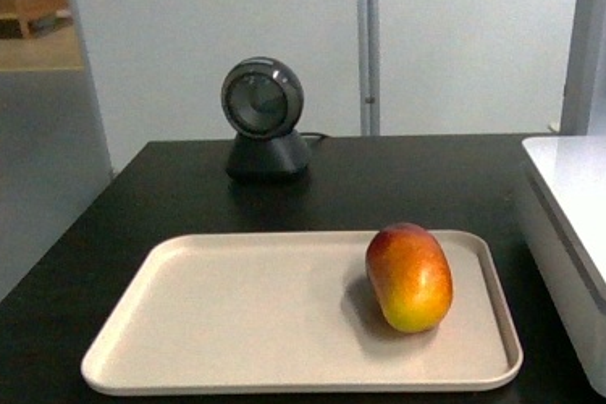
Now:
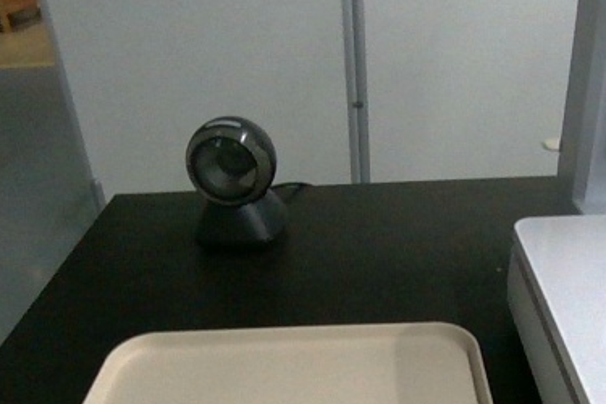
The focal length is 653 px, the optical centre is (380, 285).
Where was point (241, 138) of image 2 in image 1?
[273, 74]
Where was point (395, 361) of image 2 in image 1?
hidden
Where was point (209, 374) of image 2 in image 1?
[243, 267]
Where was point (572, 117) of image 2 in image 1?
[576, 59]
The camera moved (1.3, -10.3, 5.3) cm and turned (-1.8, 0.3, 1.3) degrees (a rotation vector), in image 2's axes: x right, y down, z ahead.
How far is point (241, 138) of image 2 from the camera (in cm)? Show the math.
Match in image 1: (273, 74)
Lens distortion: small
With the camera's turn undone = (273, 74) rotated by (1.8, -0.3, -1.3) degrees = (263, 53)
Shift in y = 53 - 138 = -85 px
Pixels from centre = 53 - 285 = -232 px
Depth = (focal length · move down - pixels from centre · move ahead) / shift = (653 · (-10.3) - (-232) · 5.3) / (-85) = (-6725.9 - (-1229.6)) / (-85) = -5496.3 / (-85) = 64.7 cm
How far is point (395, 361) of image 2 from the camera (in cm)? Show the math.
Match in image 1: hidden, so can't triangulate
Estimated depth ≈ 52.3 cm
